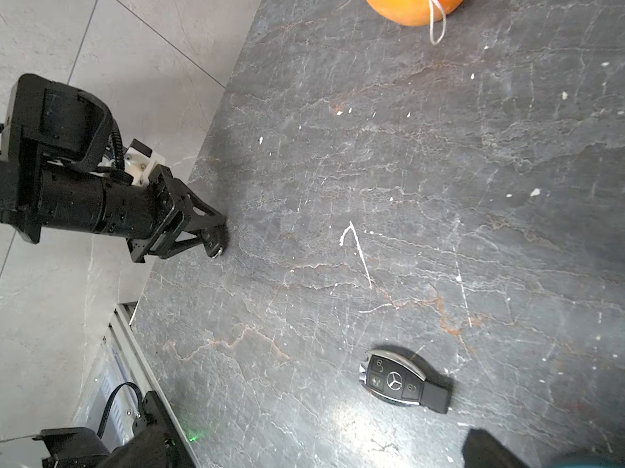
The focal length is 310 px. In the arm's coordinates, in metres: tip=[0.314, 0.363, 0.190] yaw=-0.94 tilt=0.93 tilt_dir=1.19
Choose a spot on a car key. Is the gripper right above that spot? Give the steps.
Car key: at (391, 376)
Going straight down, the gripper lands at: (451, 396)
Error right in the picture ≈ -0.044 m
Error up in the picture ≈ 0.011 m
Picture right, in the arm's axes = (cos(yaw), sin(yaw)) = (cos(-0.94), sin(-0.94)) = (0.590, -0.808)
Picture up, in the arm's axes = (-sin(yaw), cos(yaw)) = (0.808, 0.590)
Move = error right * picture right + error up * picture up = -0.044 * (0.590, -0.808) + 0.011 * (0.808, 0.590) = (-0.017, 0.042) m
Goal = tip + move = (0.314, 0.363) + (-0.017, 0.042) = (0.297, 0.405) m
Distance to move = sqrt((-0.017)^2 + 0.042^2) = 0.045 m
Lined up (within 0.02 m)? 0.045 >= 0.02, so no
